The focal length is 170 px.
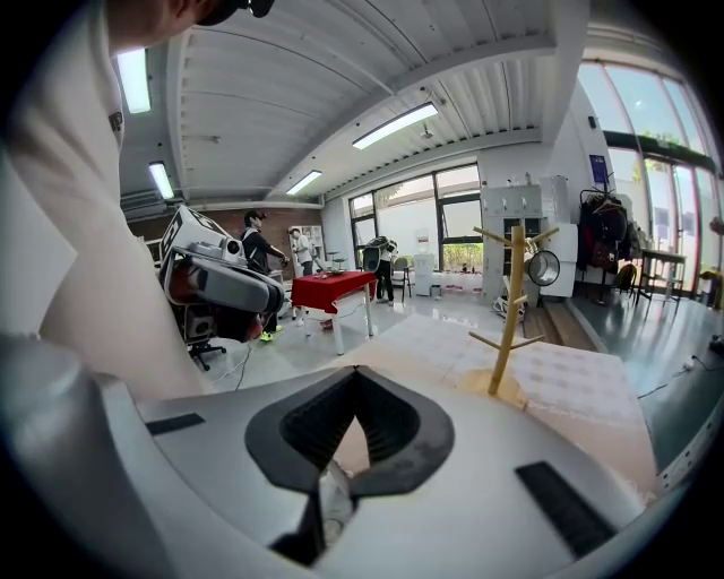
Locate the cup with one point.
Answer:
(545,269)

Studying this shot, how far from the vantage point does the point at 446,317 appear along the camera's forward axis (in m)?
2.36

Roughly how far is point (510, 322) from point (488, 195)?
2.90 m

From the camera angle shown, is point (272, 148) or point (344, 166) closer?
point (272, 148)

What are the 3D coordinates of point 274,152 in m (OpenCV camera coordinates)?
(-1.476, -2.307, 2.325)

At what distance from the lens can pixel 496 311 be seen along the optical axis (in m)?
2.14

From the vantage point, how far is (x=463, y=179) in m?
2.79

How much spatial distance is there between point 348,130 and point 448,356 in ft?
10.23

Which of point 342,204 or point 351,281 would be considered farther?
point 342,204

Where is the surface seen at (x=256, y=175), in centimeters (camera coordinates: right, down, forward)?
(-223.4, -237.0, 298.4)

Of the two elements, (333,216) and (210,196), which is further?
(333,216)

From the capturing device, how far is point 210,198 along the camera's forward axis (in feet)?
10.62

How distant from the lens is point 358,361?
48.3cm

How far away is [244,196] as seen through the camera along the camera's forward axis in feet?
12.37

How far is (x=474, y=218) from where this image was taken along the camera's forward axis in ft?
9.40

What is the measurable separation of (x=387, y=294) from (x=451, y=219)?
2067 millimetres

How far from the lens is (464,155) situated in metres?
2.42

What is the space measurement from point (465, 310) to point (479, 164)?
2606 mm
